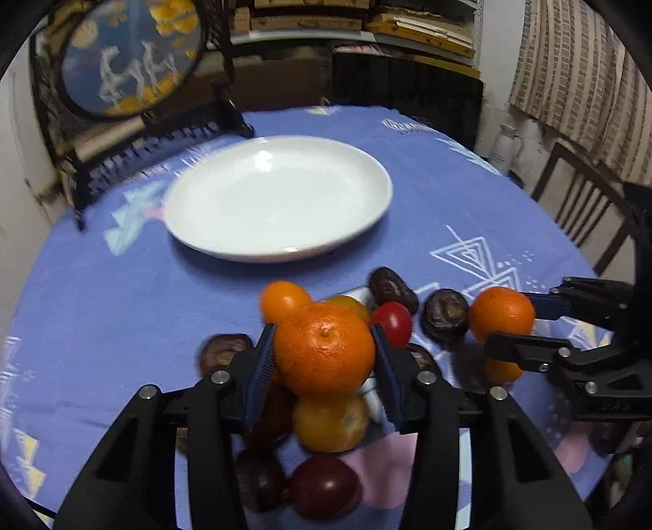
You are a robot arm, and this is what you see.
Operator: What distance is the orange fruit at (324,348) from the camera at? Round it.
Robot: 9 cm.
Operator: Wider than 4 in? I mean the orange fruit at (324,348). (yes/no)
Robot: No.
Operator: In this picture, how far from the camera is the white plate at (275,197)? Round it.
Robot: 28 cm.
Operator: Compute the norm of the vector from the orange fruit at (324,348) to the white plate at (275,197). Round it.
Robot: 22 cm.
